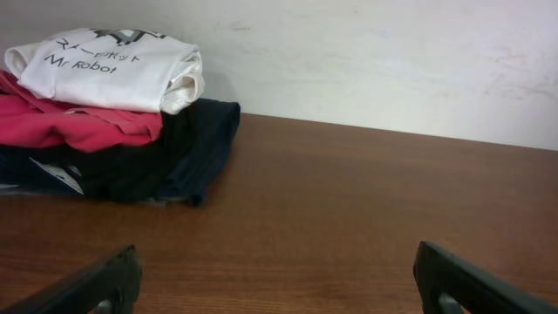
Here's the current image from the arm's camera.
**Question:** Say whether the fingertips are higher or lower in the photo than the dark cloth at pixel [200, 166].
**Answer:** lower

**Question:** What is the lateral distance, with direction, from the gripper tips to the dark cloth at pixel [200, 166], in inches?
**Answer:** 4.0 left

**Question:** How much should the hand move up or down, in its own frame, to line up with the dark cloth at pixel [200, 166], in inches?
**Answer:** 3.8 down

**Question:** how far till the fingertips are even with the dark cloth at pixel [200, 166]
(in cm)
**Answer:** 24.8

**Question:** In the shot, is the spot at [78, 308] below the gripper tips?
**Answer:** yes

